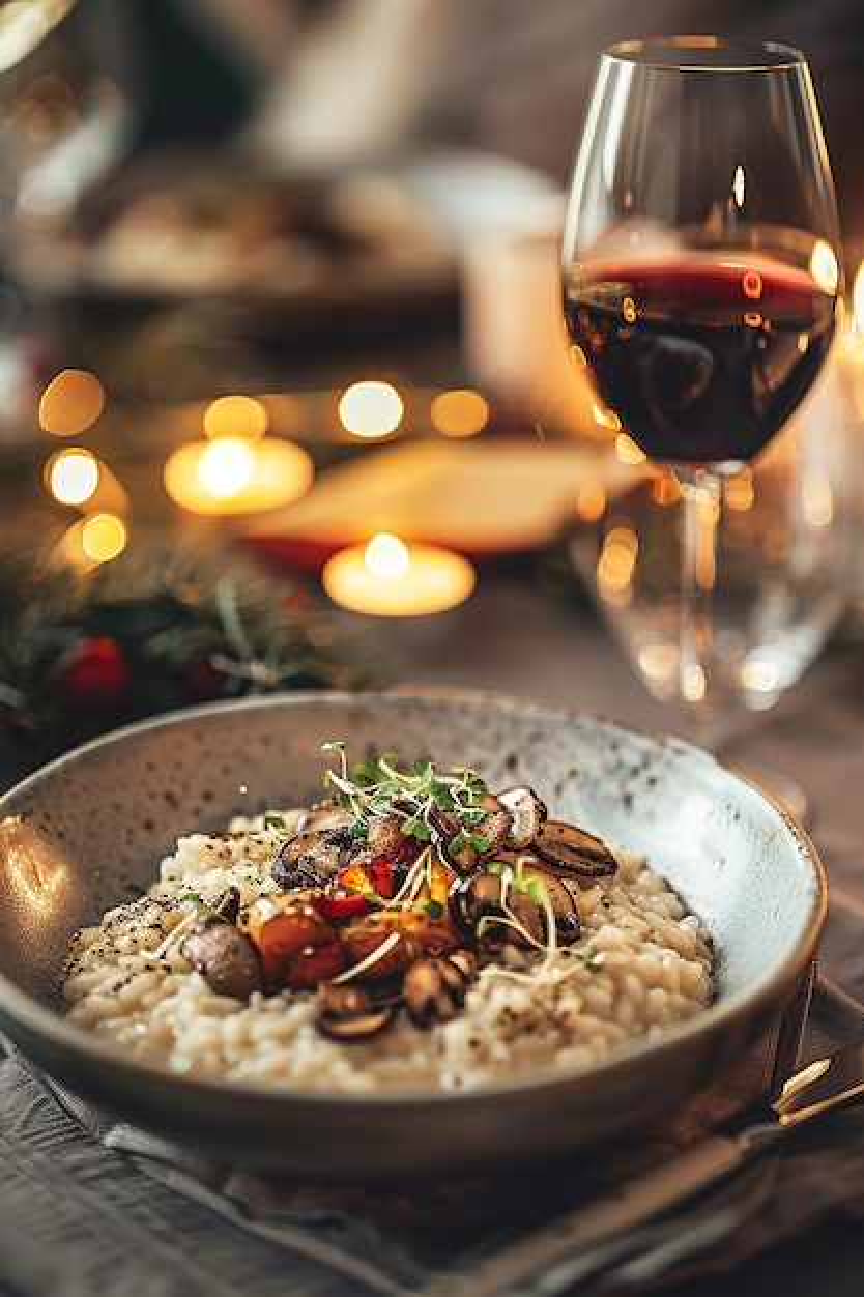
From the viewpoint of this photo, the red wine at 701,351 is 700 mm away.
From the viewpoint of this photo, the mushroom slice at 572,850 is 627 mm away.
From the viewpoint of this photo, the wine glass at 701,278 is 703 mm away.
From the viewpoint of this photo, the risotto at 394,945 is 575 mm away.
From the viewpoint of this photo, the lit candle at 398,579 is 884 mm away.
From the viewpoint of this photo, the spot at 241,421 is 1042 mm away.
